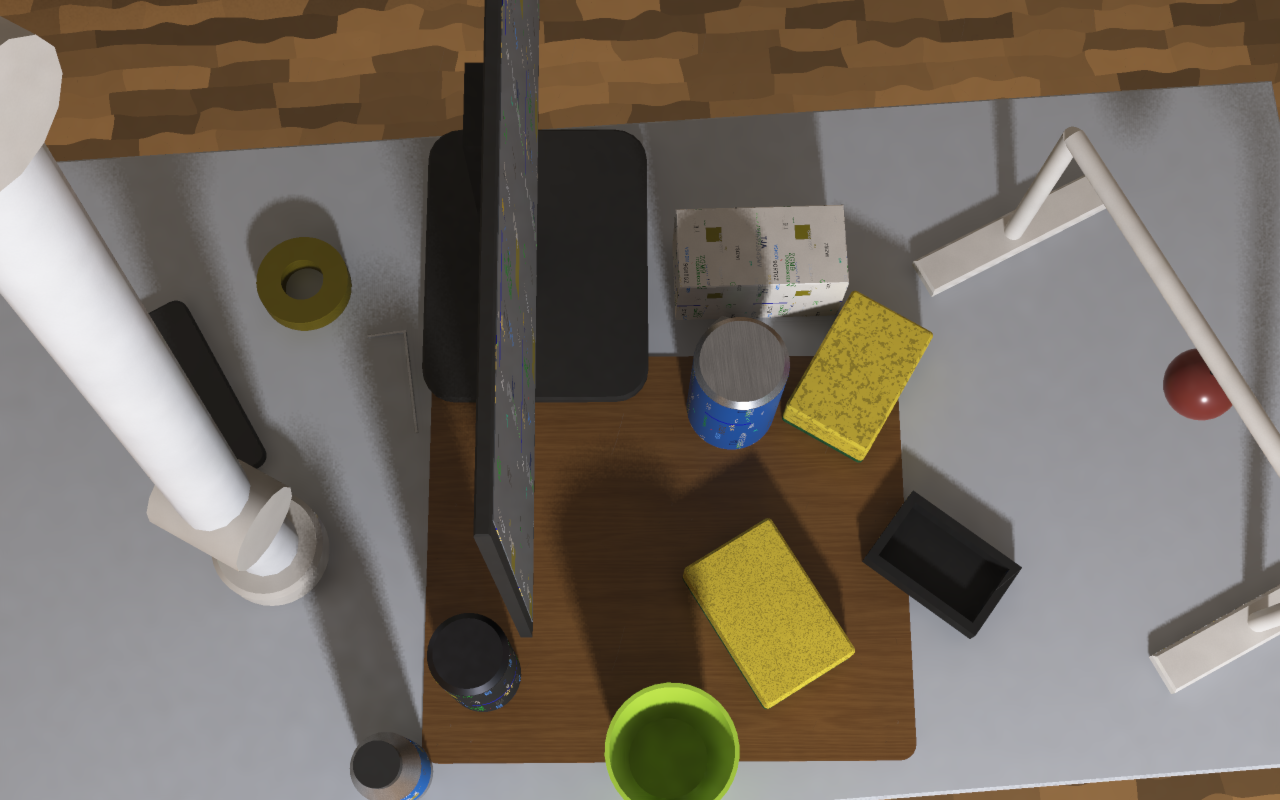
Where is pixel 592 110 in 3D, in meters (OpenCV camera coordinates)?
(-0.066, -0.399, 2.231)

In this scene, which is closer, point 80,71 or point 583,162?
point 583,162

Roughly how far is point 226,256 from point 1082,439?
66.6 centimetres

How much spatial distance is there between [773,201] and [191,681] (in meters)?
0.565

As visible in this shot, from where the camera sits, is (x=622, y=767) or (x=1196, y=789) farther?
(x=1196, y=789)

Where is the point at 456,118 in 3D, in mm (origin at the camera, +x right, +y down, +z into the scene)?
(-252, -387, 2225)

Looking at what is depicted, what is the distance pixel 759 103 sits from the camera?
223.6 cm

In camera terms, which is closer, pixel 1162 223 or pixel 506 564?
pixel 506 564

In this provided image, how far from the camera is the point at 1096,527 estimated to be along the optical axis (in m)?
1.197

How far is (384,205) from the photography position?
4.128 feet

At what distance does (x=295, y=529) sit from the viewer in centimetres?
115.3

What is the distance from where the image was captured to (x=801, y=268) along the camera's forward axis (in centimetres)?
116.9

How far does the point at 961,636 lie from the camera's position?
1174mm

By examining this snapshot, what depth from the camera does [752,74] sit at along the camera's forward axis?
2.248m

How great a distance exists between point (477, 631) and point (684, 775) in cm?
20.7

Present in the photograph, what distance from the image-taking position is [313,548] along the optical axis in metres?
1.150

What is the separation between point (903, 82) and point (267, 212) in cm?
122.5
